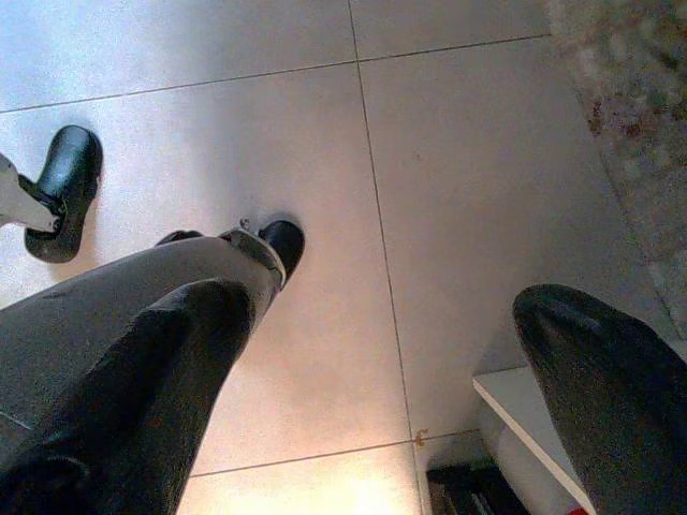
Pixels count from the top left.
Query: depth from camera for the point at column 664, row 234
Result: 64.2 centimeters
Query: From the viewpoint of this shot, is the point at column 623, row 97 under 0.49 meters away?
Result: no
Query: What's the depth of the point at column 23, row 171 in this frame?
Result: 59.9 centimeters
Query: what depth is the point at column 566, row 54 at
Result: 61.2 centimeters
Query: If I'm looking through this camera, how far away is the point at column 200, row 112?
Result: 60.0 centimeters
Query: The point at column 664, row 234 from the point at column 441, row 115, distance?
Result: 38.5 centimeters
